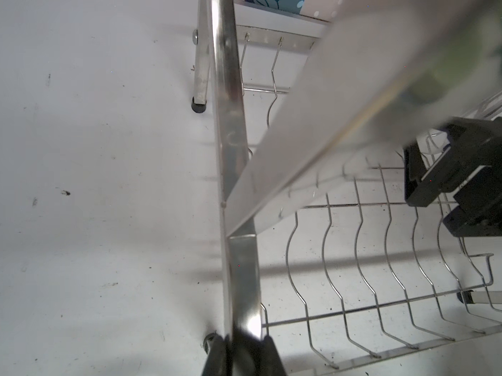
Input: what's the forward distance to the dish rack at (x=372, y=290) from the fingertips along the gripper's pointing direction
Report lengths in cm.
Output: 13.2 cm
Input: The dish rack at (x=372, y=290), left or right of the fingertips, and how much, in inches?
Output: 5.6 in to the right
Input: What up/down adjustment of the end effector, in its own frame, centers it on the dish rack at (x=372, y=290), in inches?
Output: 4.0 in down
